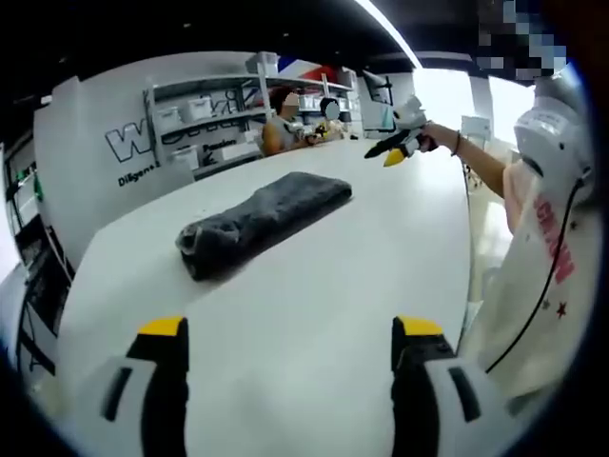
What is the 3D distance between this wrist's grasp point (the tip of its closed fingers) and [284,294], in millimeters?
98

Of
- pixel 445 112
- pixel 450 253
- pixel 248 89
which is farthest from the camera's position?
pixel 445 112

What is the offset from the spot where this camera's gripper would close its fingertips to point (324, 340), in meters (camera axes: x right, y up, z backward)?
(0.024, -0.050, -0.036)

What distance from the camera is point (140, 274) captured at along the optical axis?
27.7 centimetres

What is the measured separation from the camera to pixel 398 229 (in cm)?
30.2

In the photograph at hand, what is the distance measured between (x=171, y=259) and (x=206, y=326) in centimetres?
19.3

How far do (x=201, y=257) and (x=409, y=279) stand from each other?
0.27 meters

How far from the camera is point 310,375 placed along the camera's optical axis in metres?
0.13

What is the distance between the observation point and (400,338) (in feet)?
0.27

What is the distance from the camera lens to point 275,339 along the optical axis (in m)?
0.17

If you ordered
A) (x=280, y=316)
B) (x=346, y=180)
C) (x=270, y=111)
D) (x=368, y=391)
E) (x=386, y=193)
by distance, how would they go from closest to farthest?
(x=368, y=391) → (x=280, y=316) → (x=386, y=193) → (x=346, y=180) → (x=270, y=111)

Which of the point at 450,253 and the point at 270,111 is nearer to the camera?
the point at 450,253

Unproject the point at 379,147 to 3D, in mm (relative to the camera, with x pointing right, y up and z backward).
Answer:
(208, 215, -468)

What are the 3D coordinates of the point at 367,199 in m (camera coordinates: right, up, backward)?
(0.150, 0.065, -0.426)

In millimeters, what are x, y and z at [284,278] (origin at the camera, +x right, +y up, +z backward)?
(-19, -62, -243)

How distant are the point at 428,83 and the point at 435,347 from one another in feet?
22.88

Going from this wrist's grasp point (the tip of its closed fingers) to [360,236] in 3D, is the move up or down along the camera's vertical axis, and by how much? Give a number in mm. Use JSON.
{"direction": "up", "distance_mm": 38}

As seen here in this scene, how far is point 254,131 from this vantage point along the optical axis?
2658mm

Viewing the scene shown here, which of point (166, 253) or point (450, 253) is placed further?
point (166, 253)

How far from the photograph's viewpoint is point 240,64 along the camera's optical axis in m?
2.72

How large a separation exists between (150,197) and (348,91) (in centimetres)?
554.3

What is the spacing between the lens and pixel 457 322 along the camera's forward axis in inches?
5.40

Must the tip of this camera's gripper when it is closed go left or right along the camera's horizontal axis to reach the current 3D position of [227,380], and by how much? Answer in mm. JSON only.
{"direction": "left", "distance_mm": 60}

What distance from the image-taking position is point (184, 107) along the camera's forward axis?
179.1 centimetres

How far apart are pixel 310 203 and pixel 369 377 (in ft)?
1.00

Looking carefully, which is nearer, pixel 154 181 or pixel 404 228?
pixel 404 228

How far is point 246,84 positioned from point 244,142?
1.28 meters
